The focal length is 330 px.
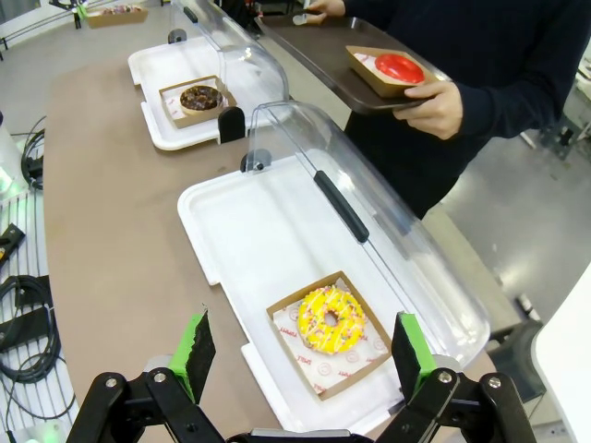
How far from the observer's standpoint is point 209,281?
1.494 feet

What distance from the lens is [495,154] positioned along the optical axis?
2292mm

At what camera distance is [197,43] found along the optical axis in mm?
827

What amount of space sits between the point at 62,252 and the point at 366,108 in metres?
0.525

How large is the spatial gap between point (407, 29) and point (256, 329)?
1.936 feet

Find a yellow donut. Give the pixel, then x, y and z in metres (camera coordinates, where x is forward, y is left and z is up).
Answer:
[331,319], at (0.443, -0.049, -0.123)

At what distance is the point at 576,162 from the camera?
255.8cm

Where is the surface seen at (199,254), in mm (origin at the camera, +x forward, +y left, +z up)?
(477, 140, -36)

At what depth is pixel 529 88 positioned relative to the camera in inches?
16.16

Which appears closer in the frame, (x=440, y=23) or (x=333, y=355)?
(x=333, y=355)

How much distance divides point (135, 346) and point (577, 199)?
3.326 m

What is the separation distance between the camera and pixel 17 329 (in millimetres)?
489

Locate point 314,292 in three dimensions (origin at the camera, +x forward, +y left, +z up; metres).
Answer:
(0.459, -0.026, -0.087)

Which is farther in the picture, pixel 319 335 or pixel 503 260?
pixel 503 260

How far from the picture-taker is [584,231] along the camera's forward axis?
6.635 ft

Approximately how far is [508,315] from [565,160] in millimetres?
2204

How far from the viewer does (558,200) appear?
7.063 ft

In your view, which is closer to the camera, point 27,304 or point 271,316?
point 271,316
